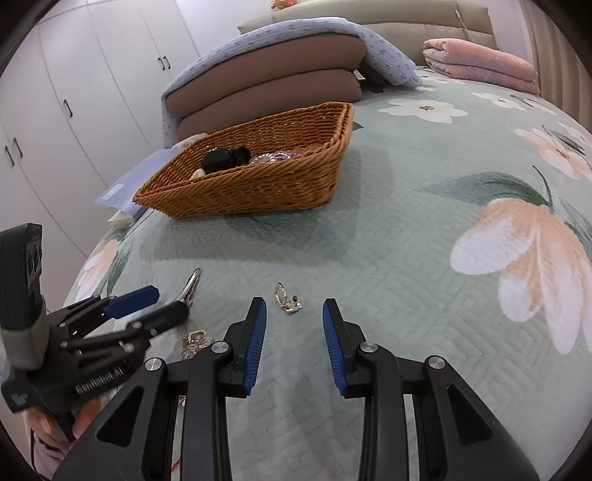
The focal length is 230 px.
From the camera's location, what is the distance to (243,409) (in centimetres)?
10.7

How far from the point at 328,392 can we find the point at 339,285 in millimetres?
71

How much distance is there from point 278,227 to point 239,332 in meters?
0.132

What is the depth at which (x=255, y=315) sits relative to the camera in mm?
100

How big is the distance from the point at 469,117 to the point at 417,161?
0.827 ft

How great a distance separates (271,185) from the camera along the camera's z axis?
187 mm

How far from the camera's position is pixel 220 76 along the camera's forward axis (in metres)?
0.485

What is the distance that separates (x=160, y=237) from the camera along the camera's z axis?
27.7 centimetres

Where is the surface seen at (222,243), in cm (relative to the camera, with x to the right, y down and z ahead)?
(-7.3, -0.3, 21.9)

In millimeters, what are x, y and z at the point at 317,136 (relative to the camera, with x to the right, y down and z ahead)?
(31, -153, 291)

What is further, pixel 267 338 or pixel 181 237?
pixel 181 237

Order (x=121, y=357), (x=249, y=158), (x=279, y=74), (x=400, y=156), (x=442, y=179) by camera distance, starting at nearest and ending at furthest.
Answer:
1. (x=121, y=357)
2. (x=442, y=179)
3. (x=400, y=156)
4. (x=249, y=158)
5. (x=279, y=74)

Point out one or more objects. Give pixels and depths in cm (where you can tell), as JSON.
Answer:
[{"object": "gold trinket", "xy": [196, 339], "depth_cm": 14.9}, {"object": "folded pink blanket", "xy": [481, 63]}]

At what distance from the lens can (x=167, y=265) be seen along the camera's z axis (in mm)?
226

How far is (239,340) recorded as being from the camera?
8.3cm

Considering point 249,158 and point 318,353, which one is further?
point 249,158

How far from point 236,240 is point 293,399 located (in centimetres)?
15.2

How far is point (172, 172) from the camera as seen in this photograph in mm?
310
